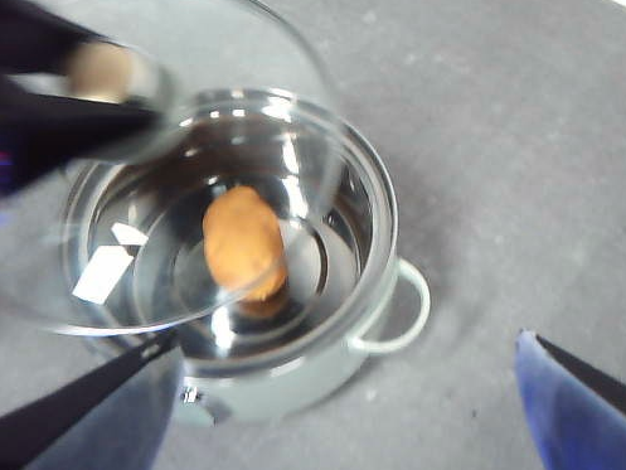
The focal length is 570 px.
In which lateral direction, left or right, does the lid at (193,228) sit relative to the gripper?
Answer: left
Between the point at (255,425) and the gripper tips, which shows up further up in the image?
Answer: the gripper tips
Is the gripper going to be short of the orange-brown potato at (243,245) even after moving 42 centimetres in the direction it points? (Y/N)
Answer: N
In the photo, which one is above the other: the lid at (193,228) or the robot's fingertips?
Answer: the lid at (193,228)
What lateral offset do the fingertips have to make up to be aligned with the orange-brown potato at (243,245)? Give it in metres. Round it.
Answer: 0.08 metres to the left
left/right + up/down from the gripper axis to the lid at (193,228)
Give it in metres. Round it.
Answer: 0.13 metres to the left, 0.10 metres down
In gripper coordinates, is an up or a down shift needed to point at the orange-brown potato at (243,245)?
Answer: down
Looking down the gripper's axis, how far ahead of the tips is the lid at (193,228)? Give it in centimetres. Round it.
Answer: 34 centimetres
